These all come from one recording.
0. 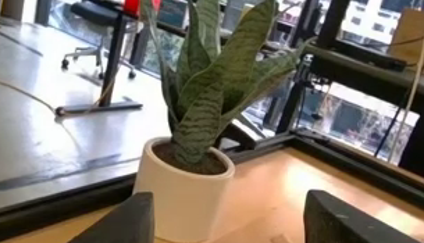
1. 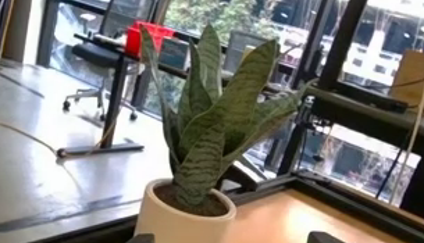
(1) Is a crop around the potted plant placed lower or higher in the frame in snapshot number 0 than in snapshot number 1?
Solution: Higher
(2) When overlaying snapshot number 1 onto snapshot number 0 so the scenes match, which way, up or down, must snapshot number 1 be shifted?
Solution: Up
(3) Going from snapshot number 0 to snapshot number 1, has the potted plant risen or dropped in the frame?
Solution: Dropped
